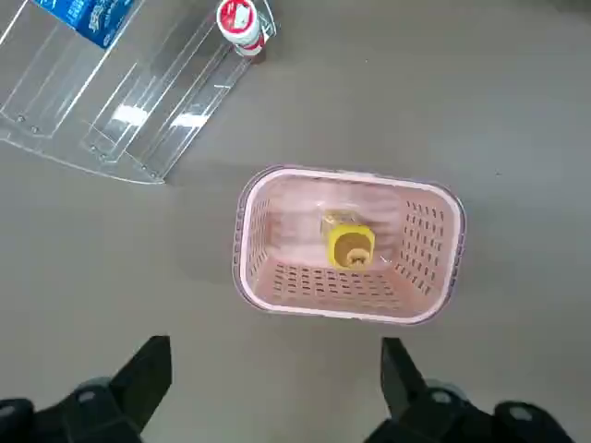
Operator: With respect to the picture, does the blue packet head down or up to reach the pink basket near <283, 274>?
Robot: down
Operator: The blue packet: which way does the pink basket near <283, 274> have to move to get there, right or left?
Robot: left
